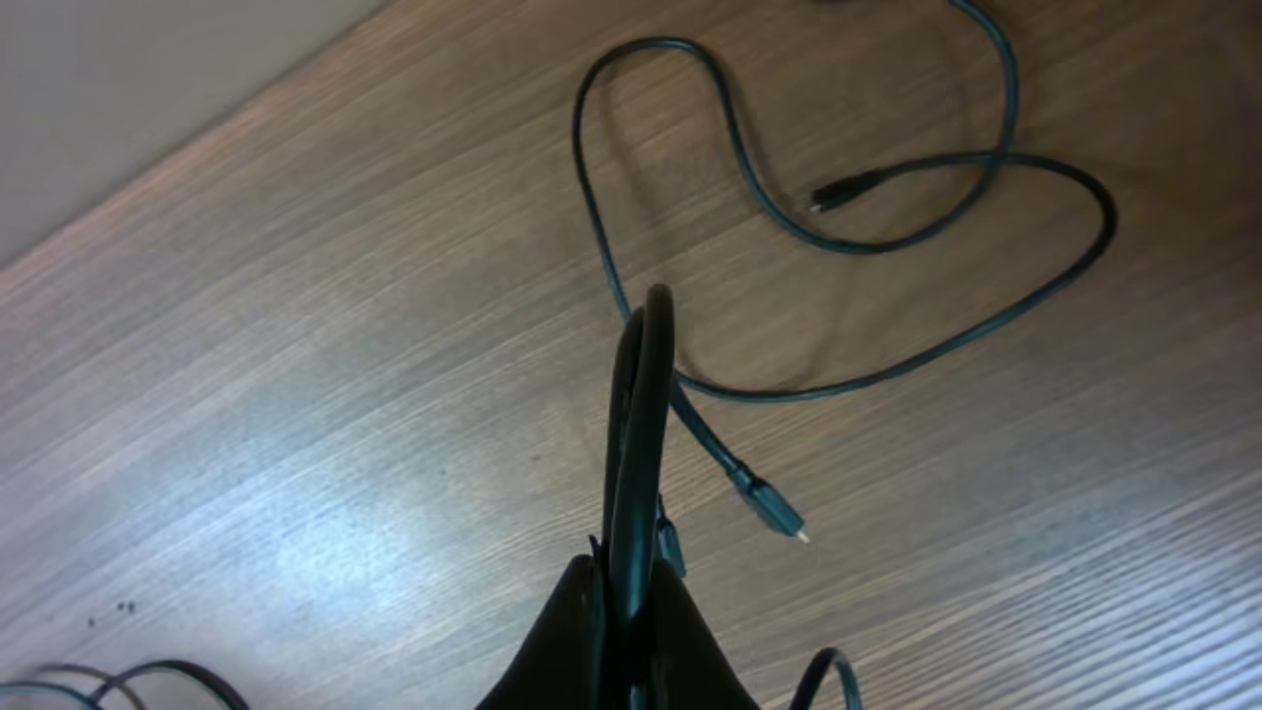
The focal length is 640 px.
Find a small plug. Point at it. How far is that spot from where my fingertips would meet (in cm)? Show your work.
Where the fingertips would meet: at (623, 588), depth ≈ 9.5 cm
Small plug: at (760, 494), depth ≈ 37.8 cm
Forward = object depth - fingertip depth = 37.8 - 9.5 = 28.3 cm
Right of the fingertips ≈ 8.0 cm
Down from the fingertips ≈ 4.8 cm
Total distance = sqrt(forward^2 + right^2 + down^2) = sqrt(28.3^2 + 8.0^2 + 4.8^2) = 29.8 cm
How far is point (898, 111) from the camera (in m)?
0.37
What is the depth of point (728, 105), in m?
0.39
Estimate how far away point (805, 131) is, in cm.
38.2
